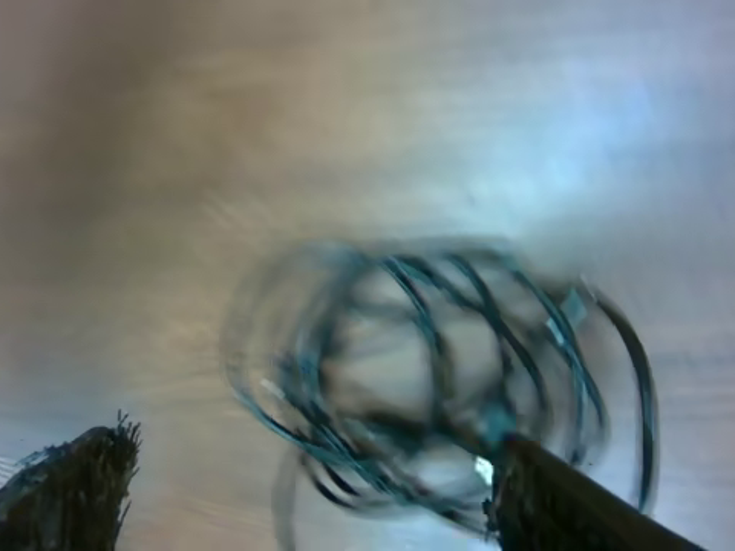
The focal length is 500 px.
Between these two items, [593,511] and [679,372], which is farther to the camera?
[679,372]

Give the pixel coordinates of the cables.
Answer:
[443,384]

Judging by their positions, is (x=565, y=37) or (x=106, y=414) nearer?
(x=565, y=37)

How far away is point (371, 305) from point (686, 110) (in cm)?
16.9

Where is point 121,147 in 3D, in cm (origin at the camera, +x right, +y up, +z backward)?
(-16.8, 8.7, -32.2)

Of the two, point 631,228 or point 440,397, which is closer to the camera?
point 631,228

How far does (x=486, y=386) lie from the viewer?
0.861 feet

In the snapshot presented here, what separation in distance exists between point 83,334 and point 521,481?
352 mm

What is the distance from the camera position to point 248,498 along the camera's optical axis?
313 millimetres

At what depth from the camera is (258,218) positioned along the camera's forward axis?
295 mm

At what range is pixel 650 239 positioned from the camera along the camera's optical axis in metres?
0.235

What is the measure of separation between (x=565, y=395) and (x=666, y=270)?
0.239 ft

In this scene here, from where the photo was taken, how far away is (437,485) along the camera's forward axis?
0.274 m

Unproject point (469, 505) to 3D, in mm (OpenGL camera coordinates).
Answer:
(53, -122, -270)

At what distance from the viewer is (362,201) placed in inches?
10.80

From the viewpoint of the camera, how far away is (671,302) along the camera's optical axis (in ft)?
0.771

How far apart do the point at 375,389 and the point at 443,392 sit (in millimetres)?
37

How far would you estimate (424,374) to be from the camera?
27.1 centimetres
